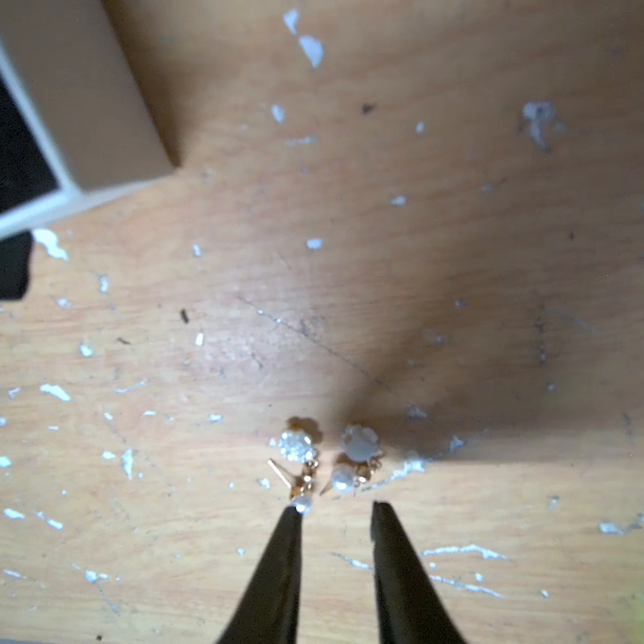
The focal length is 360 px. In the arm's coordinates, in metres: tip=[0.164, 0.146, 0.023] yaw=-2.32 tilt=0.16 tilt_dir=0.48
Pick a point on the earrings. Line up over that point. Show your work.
Earrings: at (297, 446)
Going straight down, the gripper lands at: (334, 476)
Gap right in the image ≈ -0.011 m
Gap up in the image ≈ 0.009 m
Image right, in the arm's axes = (cos(yaw), sin(yaw)) = (cos(-2.32), sin(-2.32)) = (-0.681, -0.732)
Image up, in the arm's axes = (-sin(yaw), cos(yaw)) = (0.732, -0.681)
Move = gap right * image right + gap up * image up = -0.011 * (-0.681, -0.732) + 0.009 * (0.732, -0.681) = (0.014, 0.002) m
Goal = tip + move = (0.164, 0.146) + (0.014, 0.002) = (0.178, 0.148) m
Distance to move = sqrt(0.014^2 + 0.002^2) = 0.014 m
Lined up already (within 0.02 m)? 0.014 < 0.02, so yes
